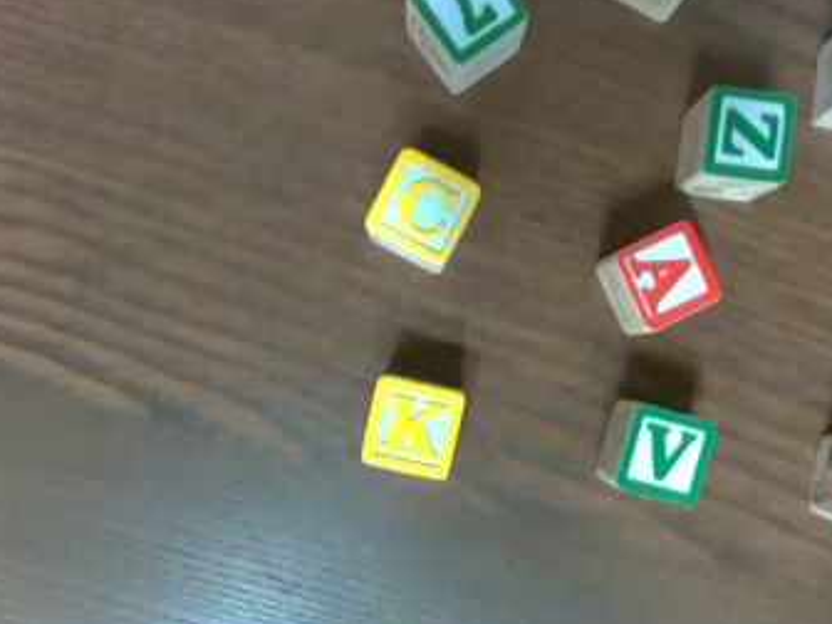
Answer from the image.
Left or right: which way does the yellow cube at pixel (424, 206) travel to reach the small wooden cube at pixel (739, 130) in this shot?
right
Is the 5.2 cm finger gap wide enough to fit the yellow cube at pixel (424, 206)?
yep
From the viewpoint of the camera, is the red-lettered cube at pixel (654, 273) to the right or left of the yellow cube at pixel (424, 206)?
right
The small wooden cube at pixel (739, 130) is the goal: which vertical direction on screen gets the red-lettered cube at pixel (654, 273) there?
up
